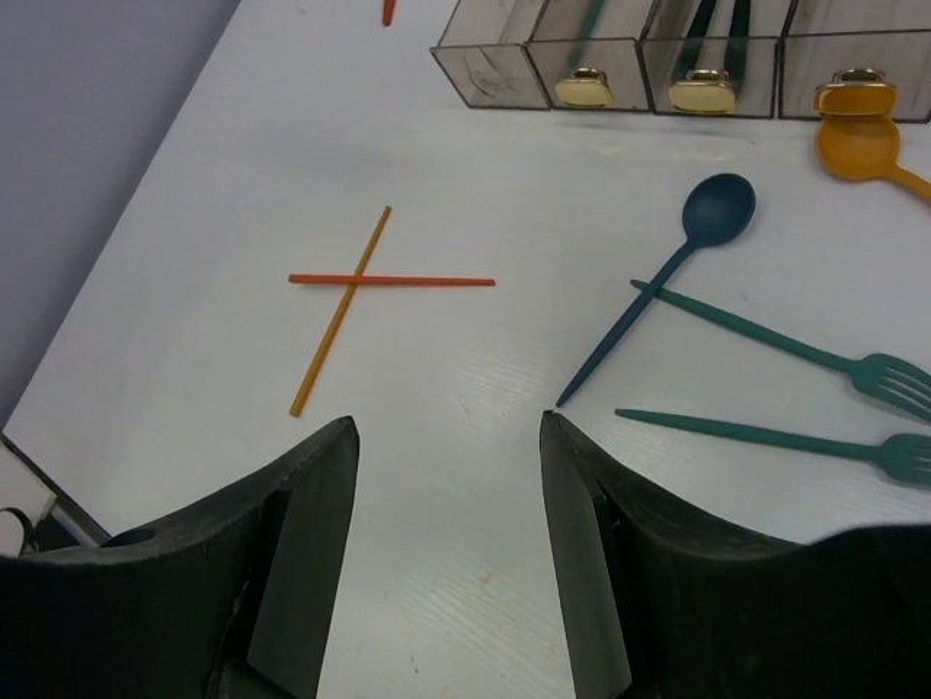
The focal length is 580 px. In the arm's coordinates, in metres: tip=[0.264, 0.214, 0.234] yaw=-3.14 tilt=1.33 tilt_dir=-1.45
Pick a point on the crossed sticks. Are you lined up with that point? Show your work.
Crossed sticks: pixel (364, 278)
Spot straight below the gripper: (622, 528)
Gap right in the image: about -0.178 m
Gap up in the image: about 0.202 m
Image right, in the arm's axes = (cos(yaw), sin(yaw)) = (cos(-3.14), sin(-3.14)) = (-1.000, -0.002)
Image up, in the arm's axes = (-sin(yaw), cos(yaw)) = (0.002, -1.000)
Move = gap right * image right + gap up * image up = -0.178 * (-1.000, -0.002) + 0.202 * (0.002, -1.000) = (0.178, -0.202) m
Goal = tip + move = (0.264, 0.214) + (0.178, -0.202) = (0.442, 0.012) m
Distance to move = sqrt(0.178^2 + (-0.202)^2) = 0.269 m
Lined up (within 0.02 m)? 0.269 >= 0.02, so no
